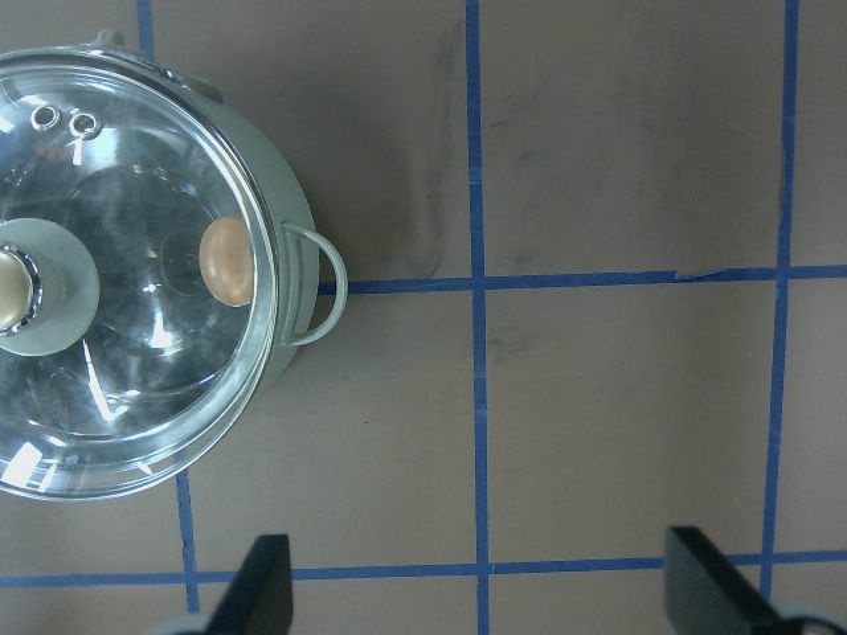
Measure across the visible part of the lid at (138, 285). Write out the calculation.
Actual span ≈ 23.6 cm
Edge pixels: (138, 64), (138, 487)
Span in pixels = 487 - 64 = 423 px
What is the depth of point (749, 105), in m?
0.456
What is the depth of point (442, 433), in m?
0.492
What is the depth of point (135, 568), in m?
0.509
